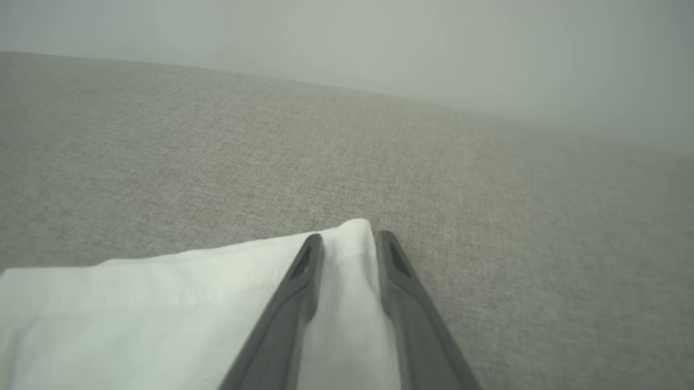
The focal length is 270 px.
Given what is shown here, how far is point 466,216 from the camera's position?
103mm

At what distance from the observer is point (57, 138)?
16.5cm

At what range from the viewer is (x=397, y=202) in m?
0.11

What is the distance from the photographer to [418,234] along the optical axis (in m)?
0.10

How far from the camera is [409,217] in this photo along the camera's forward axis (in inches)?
4.06

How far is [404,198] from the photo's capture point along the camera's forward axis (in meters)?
0.11
